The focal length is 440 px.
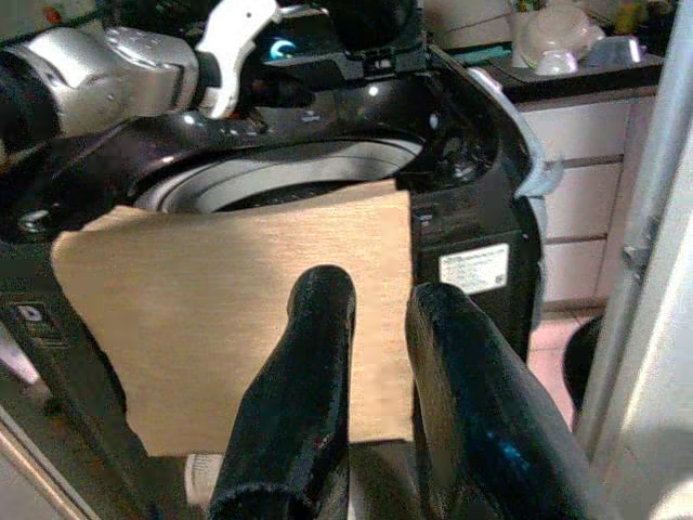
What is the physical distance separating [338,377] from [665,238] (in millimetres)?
297

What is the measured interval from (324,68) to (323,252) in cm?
43.5

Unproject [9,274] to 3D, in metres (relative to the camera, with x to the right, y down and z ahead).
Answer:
(-0.320, 0.019, 0.411)

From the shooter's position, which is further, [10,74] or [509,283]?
[509,283]

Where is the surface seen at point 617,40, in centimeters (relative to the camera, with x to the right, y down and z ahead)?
(55.5, -43.8, 88.9)

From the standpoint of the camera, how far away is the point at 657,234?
0.284 meters

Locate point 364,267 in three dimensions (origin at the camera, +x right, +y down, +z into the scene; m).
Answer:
(0.015, 0.011, 0.382)

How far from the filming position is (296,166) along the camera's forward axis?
90.5 centimetres

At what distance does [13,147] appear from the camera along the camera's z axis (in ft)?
0.855

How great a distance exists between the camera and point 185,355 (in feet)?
1.423

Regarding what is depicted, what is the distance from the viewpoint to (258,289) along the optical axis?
0.397 meters

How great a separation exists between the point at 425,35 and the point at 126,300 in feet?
1.886

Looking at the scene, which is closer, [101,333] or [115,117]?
[115,117]

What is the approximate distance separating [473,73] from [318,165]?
459 mm

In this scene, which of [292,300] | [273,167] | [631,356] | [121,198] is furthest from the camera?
[273,167]

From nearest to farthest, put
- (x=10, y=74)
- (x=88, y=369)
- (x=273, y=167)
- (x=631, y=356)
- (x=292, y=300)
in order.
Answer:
(x=292, y=300)
(x=10, y=74)
(x=631, y=356)
(x=88, y=369)
(x=273, y=167)

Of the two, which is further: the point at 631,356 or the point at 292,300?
the point at 631,356

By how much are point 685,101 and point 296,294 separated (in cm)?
27.4

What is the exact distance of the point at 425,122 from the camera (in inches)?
24.01

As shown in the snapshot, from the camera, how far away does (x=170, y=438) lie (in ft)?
1.595

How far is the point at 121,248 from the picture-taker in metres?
0.393

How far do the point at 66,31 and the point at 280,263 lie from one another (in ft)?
0.726

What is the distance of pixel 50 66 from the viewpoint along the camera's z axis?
0.264 meters
